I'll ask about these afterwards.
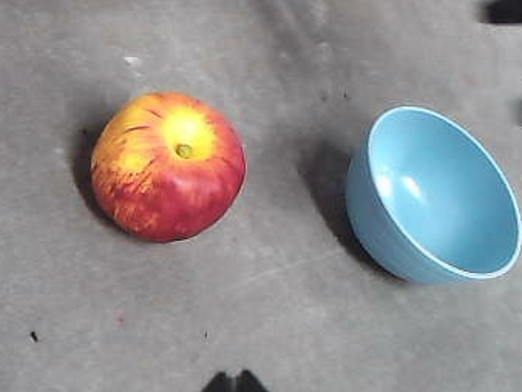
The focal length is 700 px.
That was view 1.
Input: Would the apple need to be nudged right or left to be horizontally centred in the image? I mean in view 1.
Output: Right.
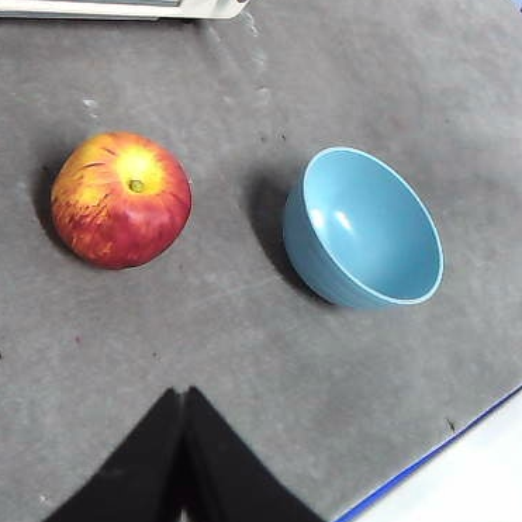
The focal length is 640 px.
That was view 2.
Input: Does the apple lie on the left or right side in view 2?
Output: Left.
